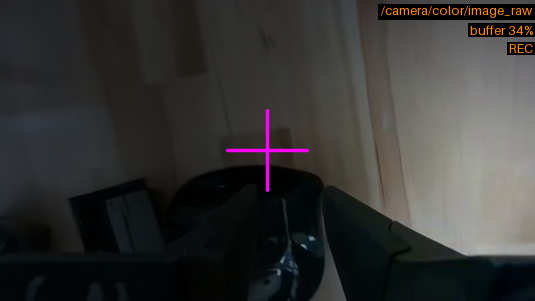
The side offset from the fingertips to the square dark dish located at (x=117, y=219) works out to 11cm left.
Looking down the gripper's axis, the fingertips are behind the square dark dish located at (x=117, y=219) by 5cm.
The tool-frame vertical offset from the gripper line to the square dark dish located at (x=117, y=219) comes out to 4cm down.
